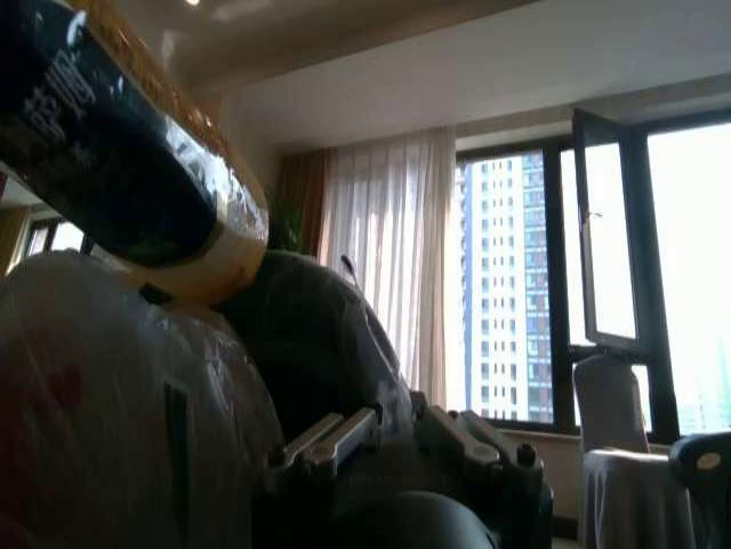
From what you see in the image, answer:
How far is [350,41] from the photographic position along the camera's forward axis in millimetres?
2548

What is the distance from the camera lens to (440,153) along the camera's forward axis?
3.25 metres

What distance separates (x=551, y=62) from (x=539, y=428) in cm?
188.3

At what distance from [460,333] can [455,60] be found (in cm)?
152.7

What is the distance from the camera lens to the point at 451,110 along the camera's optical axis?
300.6 centimetres

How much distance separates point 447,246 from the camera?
3010mm

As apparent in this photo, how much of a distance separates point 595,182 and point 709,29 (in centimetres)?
88.9

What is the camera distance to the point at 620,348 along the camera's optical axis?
2554 millimetres

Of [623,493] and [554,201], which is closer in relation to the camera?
[623,493]

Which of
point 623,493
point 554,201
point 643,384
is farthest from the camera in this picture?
point 554,201

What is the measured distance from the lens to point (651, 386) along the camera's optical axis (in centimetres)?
248.8

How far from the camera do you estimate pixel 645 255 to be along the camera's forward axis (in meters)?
2.68

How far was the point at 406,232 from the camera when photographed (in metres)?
3.20

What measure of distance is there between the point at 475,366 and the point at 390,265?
932 millimetres

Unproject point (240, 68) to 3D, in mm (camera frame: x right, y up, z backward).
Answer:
(-1018, 1261, -2923)

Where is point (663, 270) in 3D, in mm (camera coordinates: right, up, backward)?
(2114, 57, -2653)

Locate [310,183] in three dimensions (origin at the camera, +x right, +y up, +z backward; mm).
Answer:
(-568, 702, -3566)

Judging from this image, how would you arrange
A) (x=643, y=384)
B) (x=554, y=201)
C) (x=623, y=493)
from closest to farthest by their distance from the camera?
(x=623, y=493) → (x=643, y=384) → (x=554, y=201)

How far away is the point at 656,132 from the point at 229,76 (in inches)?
133.51

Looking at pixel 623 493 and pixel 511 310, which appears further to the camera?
pixel 511 310

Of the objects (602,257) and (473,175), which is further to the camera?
(473,175)

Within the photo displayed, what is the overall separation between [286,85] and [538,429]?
2.64 m

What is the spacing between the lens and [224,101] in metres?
2.97
